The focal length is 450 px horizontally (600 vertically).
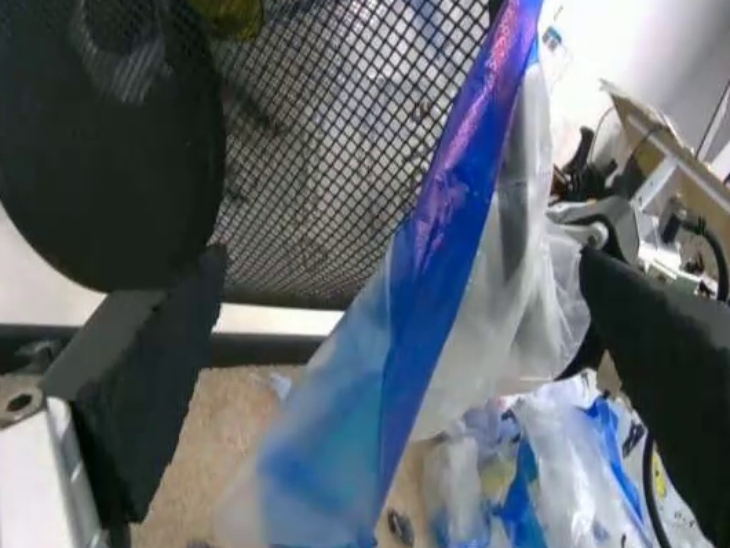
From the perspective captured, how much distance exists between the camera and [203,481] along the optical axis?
538 millimetres

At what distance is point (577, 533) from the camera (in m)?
0.638

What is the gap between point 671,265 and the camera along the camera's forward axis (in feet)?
0.855

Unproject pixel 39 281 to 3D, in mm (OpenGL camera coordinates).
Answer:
(-320, -5, -435)

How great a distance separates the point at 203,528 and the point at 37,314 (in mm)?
244

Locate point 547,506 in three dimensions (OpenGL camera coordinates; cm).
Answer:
(26.9, -25.6, -66.2)

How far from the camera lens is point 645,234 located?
0.259 meters

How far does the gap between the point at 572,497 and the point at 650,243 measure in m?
0.482

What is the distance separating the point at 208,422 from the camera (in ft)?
1.931

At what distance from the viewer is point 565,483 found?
66.0 centimetres

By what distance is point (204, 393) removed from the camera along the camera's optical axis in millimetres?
608

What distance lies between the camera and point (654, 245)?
26.0 cm

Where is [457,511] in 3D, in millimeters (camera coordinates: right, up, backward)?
(156, -298, -754)

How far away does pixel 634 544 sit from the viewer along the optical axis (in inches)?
24.97
